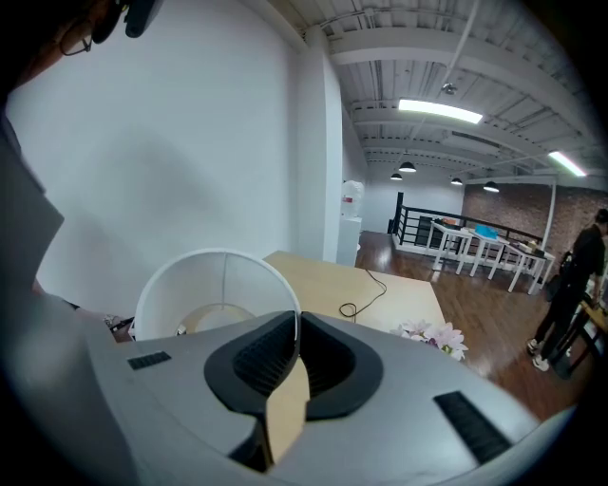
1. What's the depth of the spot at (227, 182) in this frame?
The camera sees the spot at (227, 182) at a depth of 63.3 centimetres.
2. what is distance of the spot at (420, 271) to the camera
From the look of it, the spot at (420, 271) is 205.2 centimetres from the camera.
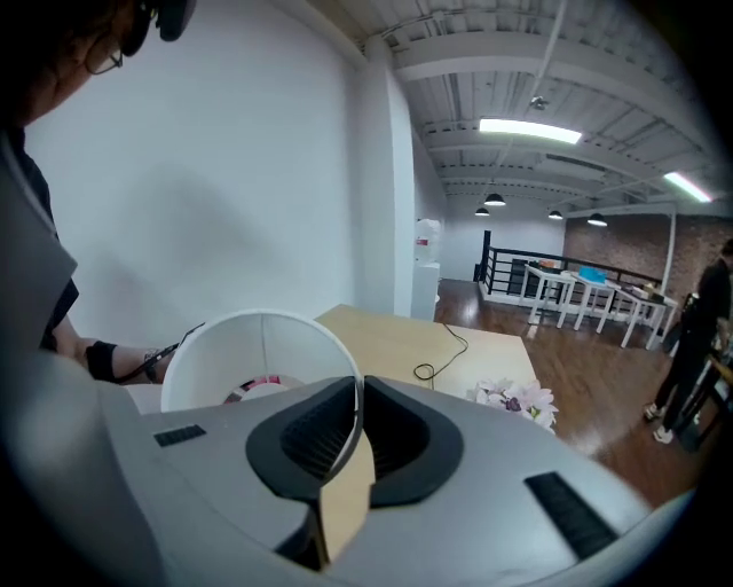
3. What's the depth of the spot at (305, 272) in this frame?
The camera sees the spot at (305, 272) at a depth of 83.8 centimetres.
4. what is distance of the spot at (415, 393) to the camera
From the look of it, the spot at (415, 393) is 8.1 centimetres from the camera.
